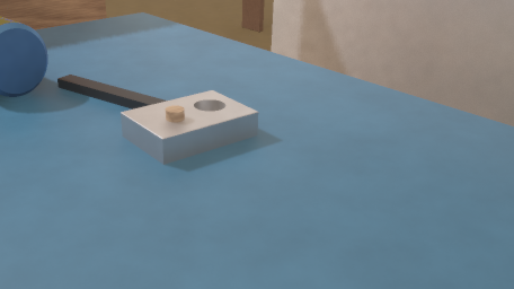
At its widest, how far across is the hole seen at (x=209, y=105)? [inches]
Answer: 1.0 inches
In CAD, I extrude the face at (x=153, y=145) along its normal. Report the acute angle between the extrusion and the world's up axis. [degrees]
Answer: 90 deg
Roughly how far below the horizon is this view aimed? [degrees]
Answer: 25 deg
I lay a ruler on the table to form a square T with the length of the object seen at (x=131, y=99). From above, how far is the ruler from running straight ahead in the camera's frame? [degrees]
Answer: 31 deg
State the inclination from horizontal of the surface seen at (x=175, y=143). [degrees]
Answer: 90 deg
